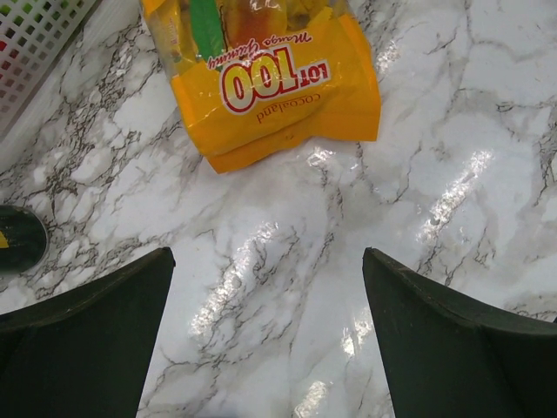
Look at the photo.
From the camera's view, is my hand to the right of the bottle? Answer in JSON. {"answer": true}
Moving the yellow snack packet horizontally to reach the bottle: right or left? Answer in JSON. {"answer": "left"}
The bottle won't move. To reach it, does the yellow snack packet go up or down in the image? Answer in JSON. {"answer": "down"}
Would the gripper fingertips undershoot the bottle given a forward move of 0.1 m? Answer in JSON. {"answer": false}
